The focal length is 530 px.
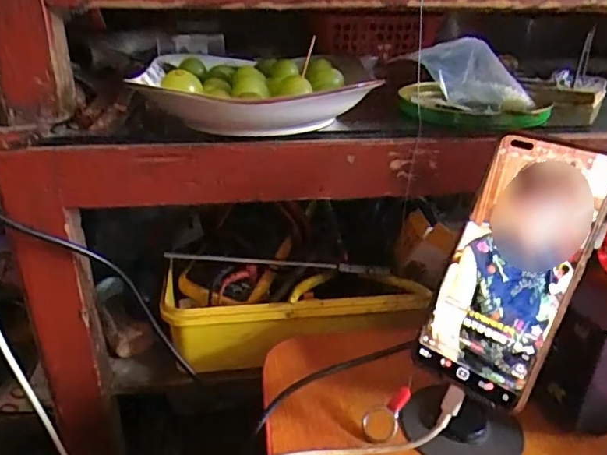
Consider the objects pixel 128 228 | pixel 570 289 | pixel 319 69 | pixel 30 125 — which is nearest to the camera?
pixel 570 289

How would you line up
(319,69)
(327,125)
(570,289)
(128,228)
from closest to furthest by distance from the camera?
(570,289)
(327,125)
(319,69)
(128,228)

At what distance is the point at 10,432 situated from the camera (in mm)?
612

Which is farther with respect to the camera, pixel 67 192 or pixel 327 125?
pixel 327 125

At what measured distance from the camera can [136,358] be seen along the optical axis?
541 mm

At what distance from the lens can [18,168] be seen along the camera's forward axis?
39.8 centimetres

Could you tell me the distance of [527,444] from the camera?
1.220ft

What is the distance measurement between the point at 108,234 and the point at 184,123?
1.019 ft

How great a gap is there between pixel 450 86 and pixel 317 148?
7.10 inches

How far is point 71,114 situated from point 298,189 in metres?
0.184

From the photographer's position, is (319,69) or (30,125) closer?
(30,125)

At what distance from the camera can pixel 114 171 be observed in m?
0.394

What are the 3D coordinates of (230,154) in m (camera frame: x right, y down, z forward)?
(-0.057, -0.057, 0.413)

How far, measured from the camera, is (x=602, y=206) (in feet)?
1.042

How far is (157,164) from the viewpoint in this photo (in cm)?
40.0

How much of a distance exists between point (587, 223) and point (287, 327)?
28.0 centimetres

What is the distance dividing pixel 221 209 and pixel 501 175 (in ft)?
1.014

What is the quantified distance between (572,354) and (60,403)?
0.429 meters

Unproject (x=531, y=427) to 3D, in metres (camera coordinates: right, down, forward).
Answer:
(0.164, 0.144, 0.384)

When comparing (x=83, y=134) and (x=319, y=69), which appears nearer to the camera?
(x=83, y=134)

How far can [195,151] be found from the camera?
0.404 meters

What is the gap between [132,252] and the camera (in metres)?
0.667

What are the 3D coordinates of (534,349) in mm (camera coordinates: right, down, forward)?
(137, 73, 318)
